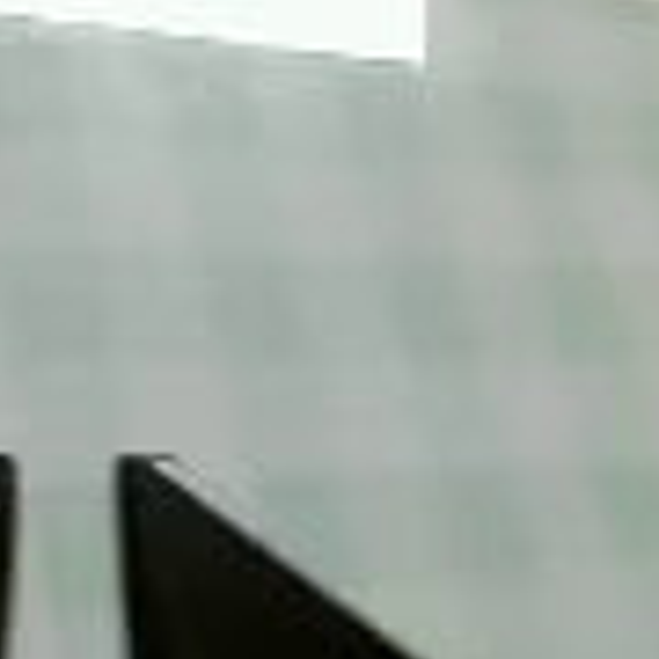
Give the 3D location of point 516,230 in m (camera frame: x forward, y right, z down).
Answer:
(0.688, 0.071, -0.038)

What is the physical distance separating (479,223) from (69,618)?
247 millimetres

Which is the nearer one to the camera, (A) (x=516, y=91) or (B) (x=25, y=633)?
(B) (x=25, y=633)

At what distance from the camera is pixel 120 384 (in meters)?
0.552

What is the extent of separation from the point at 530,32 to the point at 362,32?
93 millimetres

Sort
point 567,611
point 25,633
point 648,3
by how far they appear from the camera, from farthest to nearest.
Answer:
point 648,3 > point 567,611 > point 25,633

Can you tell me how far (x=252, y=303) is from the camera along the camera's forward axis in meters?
0.597

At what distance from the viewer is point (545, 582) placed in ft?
2.064

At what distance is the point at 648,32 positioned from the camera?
79.0 centimetres

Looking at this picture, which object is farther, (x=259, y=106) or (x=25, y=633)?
(x=259, y=106)

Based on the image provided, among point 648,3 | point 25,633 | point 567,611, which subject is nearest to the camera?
point 25,633

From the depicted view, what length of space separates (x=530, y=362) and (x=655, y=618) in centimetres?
10.1

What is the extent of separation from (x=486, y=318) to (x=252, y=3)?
0.145m

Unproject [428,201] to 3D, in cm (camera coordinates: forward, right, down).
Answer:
(66.6, 3.7, -4.8)

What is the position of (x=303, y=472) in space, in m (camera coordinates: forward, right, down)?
(0.584, -0.009, 0.047)

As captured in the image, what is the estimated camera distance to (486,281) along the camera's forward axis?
66.9 centimetres

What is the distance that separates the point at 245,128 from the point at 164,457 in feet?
0.444

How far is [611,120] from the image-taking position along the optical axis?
0.749m

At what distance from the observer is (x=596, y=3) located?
0.775m

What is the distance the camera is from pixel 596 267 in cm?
70.8

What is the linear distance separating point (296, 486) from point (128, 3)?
7.09 inches

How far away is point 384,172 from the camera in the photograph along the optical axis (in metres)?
0.658
